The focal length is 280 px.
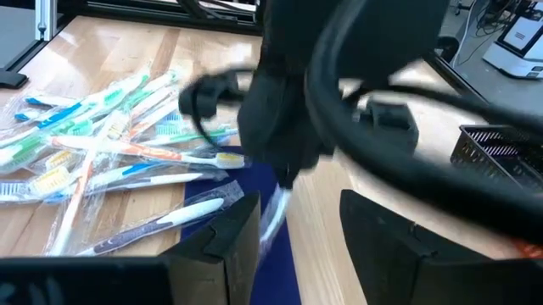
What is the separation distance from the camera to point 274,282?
224mm

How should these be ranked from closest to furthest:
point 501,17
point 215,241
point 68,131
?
point 215,241
point 68,131
point 501,17

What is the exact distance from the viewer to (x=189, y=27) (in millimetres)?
538

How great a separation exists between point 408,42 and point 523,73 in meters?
3.810

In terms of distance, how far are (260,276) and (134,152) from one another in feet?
0.545

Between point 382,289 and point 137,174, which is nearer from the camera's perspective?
point 382,289

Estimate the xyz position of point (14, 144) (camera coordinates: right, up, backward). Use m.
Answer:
(-0.233, 0.008, -0.247)

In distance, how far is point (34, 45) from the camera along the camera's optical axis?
41.0cm

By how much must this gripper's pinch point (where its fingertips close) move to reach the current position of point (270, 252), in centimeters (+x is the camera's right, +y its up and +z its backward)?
(-1.3, -6.9, -13.2)

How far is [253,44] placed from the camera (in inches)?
20.94

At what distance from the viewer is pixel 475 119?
18.55 inches

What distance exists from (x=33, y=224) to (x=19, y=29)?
15.29 inches

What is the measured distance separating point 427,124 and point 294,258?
1.060 ft

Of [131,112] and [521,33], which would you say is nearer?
[131,112]

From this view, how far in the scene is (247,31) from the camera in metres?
0.555

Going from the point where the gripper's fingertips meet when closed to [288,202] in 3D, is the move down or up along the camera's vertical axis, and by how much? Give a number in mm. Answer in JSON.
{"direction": "down", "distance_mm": 32}

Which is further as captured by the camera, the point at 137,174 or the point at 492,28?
the point at 492,28

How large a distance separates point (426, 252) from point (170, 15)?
591 mm

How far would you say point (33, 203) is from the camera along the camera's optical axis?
0.778 ft

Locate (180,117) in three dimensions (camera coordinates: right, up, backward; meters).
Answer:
(-0.112, 0.044, -0.333)

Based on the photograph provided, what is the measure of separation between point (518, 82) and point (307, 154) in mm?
3705

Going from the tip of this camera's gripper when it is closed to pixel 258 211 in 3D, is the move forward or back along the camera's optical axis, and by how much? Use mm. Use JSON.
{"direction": "back", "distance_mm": 17}

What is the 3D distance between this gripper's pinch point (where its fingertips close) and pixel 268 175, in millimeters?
193

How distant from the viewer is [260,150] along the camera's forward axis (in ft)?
0.520

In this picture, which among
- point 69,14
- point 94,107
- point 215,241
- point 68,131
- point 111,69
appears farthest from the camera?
point 69,14

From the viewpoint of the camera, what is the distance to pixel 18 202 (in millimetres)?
232

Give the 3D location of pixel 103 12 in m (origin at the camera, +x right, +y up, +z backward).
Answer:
(-0.315, 0.263, -0.505)
